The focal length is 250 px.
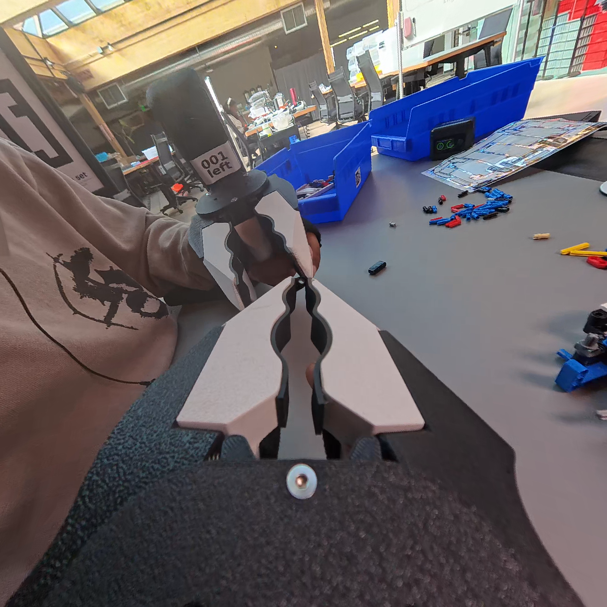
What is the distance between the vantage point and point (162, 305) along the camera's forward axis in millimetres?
343

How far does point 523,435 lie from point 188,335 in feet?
1.10

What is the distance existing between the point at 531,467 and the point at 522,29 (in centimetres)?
619.8

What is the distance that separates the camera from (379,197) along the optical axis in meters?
0.48

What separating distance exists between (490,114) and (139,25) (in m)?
7.20

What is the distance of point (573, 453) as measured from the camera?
0.448 ft

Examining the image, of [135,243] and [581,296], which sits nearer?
[581,296]

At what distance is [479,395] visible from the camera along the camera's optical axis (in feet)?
0.57

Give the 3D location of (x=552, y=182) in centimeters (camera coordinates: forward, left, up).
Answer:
(34.2, -33.4, 16.2)

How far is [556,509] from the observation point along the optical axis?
0.12 m

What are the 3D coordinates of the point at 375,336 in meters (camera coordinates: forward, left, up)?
(0.092, -0.026, -0.012)

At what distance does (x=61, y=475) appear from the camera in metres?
0.18

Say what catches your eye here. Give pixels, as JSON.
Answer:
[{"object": "small black pin", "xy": [300, 281]}]

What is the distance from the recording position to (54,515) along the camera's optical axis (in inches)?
6.75

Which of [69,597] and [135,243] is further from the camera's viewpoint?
[135,243]

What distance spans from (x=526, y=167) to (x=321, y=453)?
47.9cm

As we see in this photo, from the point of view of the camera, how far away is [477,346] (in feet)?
0.65

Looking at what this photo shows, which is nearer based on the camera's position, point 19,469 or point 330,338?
point 330,338
